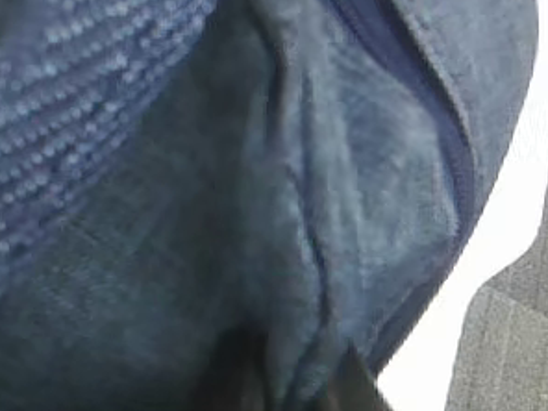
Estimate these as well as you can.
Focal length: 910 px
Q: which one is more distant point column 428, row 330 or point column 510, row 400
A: point column 510, row 400
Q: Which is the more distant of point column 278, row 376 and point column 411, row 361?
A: point column 411, row 361
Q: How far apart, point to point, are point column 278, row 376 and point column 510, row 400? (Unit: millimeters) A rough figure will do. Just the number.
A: 1158
